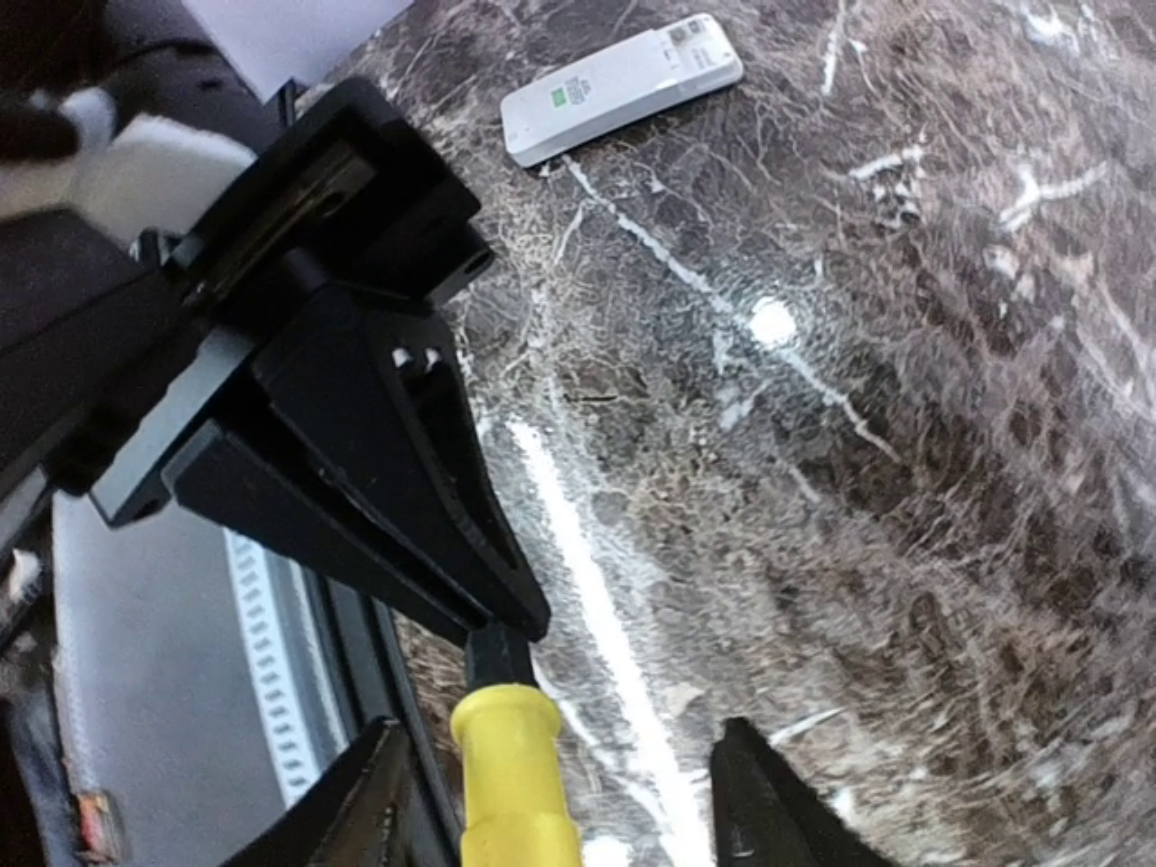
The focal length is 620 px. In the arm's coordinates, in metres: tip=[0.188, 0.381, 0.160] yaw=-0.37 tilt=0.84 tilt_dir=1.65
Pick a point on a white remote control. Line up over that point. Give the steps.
White remote control: pixel (656, 71)
Going straight down, the gripper lands at: (563, 749)
Error right in the picture ≈ -0.005 m, ignoring height (the point only appears right of the landing spot because of the viewpoint)
Error up in the picture ≈ 0.291 m
Picture right, in the arm's axes = (cos(yaw), sin(yaw)) = (cos(-0.37), sin(-0.37)) = (0.932, -0.362)
Picture up, in the arm's axes = (-sin(yaw), cos(yaw)) = (0.362, 0.932)
Move = error right * picture right + error up * picture up = -0.005 * (0.932, -0.362) + 0.291 * (0.362, 0.932) = (0.101, 0.273) m
New position = tip + move = (0.188, 0.381) + (0.101, 0.273) = (0.289, 0.654) m
Length of the move = sqrt(0.101^2 + 0.273^2) = 0.291 m
Lined up before the move (within 0.02 m)? 0.291 >= 0.02, so no
